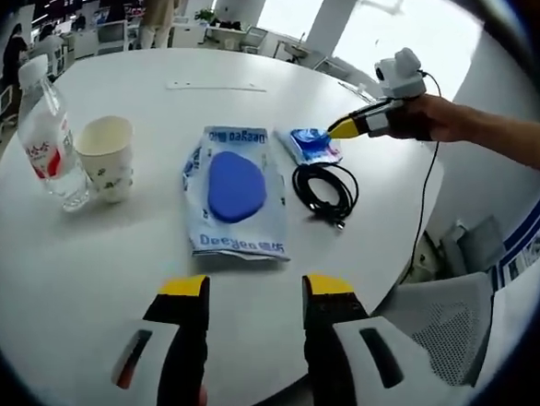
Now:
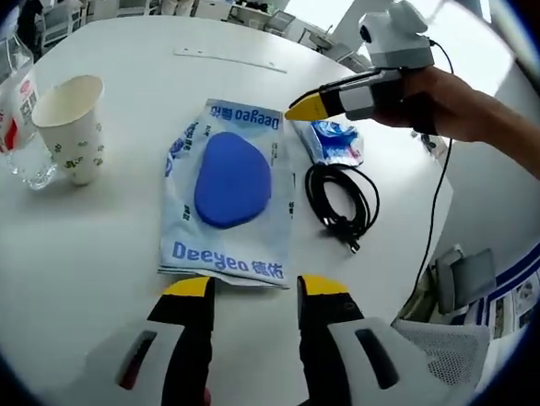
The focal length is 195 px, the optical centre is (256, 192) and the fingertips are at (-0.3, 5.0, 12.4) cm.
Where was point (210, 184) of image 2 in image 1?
[219, 192]
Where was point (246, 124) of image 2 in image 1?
[239, 143]
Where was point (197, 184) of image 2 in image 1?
[209, 193]
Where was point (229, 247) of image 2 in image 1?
[240, 234]
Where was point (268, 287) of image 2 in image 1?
[273, 260]
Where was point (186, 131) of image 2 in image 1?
[193, 155]
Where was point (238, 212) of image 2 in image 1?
[243, 209]
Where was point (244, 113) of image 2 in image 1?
[236, 135]
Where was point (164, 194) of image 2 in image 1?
[185, 203]
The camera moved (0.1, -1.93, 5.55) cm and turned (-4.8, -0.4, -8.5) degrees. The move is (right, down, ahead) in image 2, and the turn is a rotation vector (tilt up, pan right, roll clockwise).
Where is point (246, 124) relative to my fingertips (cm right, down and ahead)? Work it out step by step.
Match in image 1: (239, 143)
Lens distortion: small
Without the rotation = (239, 143) rotated by (4.8, 0.4, 8.5) degrees = (249, 123)
Disparity in x = 249 − 246 = 3 px, too small to triangulate
Depth ≈ 22.7 cm
Right of the camera ≈ -1.2 cm
Down from the camera ≈ -8.3 cm
Offset = (right, down, depth) − fingertips = (-1.2, -8.3, 22.7) − (-0.3, 5.0, 12.4) = (-0.9, -13.3, 10.3) cm
Between the fingers? no
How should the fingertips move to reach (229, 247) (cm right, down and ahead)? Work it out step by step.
Match in image 1: (240, 234)
Lens distortion: small
Without the rotation = (240, 234) rotated by (4.8, 0.4, 8.5) degrees = (237, 215)
Disparity in y = 215 − 247 = -32 px
Pixels from centre = 215 − 192 = 23 px
Depth = (focal length × move down − pixels from centre × move ahead) ÷ disparity = (195 × (-1.93) − 23 × 5.55) ÷ (-32) = (-376.35 − 127.65) ÷ (-32) = -504 ÷ (-32) = 15.8 cm
Right of the camera ≈ -2.3 cm
Down from the camera ≈ 4.6 cm
Offset = (right, down, depth) − fingertips = (-2.3, 4.6, 15.8) − (-0.3, 5.0, 12.4) = (-2.0, -0.4, 3.4) cm
Between the fingers? no
